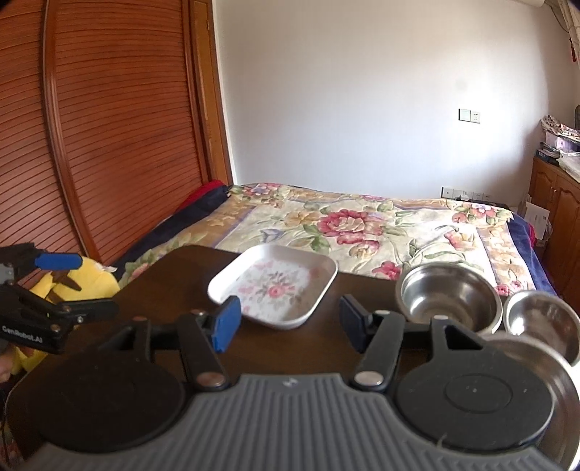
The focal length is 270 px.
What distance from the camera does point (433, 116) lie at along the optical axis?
1.569 m

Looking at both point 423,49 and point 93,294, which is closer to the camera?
point 93,294

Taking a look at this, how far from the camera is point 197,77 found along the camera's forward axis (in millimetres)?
1056

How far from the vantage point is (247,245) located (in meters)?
0.968

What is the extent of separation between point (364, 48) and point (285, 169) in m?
1.185

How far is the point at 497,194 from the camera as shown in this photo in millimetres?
1600

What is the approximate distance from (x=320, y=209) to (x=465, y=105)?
4.466 feet

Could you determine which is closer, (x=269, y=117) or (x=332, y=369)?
(x=332, y=369)

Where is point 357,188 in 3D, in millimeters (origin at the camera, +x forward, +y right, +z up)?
(2061, 508, 389)

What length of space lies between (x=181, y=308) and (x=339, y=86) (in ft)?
6.226

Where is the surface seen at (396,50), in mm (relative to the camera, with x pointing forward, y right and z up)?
(1433, 721, 1310)

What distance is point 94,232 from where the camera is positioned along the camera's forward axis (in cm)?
74.6

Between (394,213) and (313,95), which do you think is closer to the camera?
(394,213)

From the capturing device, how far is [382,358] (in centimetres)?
6.4

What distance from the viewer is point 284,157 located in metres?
2.158

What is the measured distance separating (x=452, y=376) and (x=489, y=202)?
7.233ft

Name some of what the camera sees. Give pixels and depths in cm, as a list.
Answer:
- floral quilt (344, 225): 107.4 cm
- yellow plush toy (83, 283): 52.5 cm
- slatted wooden wardrobe (91, 127): 65.7 cm

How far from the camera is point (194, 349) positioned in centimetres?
6.9
